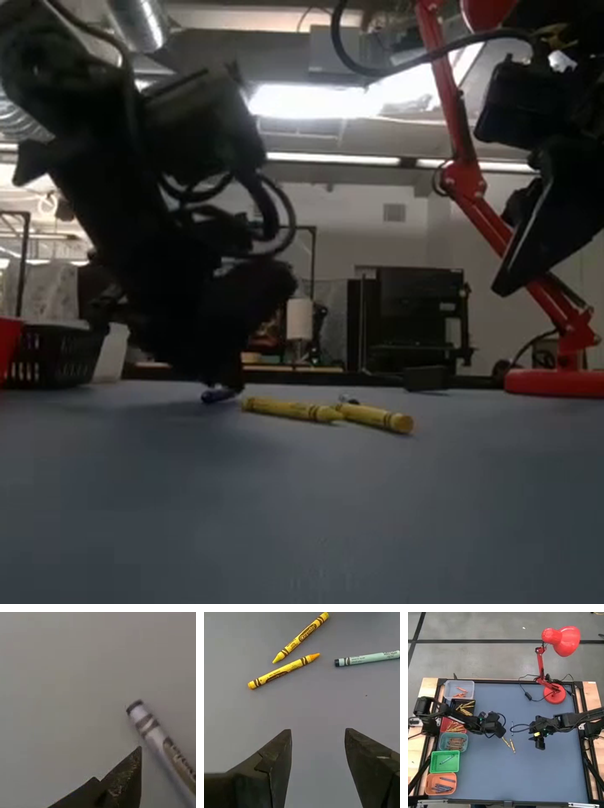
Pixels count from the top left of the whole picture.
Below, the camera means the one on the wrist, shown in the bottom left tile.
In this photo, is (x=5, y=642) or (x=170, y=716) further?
(x=5, y=642)

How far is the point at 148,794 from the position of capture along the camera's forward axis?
0.359 feet

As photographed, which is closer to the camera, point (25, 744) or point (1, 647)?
point (25, 744)

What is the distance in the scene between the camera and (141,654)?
5.18 inches

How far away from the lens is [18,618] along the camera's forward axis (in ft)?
0.50

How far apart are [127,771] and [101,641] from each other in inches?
3.15

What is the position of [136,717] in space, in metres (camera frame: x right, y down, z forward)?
(0.017, 0.003, 0.120)

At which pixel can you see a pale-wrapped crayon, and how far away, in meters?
(168, 754), 0.111 meters

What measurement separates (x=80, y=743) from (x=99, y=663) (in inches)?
1.52

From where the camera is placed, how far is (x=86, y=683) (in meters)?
0.13

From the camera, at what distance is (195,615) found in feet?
0.44

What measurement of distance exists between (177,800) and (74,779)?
4.2 centimetres

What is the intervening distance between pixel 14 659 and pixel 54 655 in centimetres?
1.9

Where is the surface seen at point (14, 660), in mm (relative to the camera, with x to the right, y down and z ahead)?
(-39, -24, 144)

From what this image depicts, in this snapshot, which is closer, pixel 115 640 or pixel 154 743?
pixel 154 743

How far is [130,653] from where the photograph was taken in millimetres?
133

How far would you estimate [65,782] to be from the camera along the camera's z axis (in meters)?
0.12

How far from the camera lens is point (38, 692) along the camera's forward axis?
0.444 ft
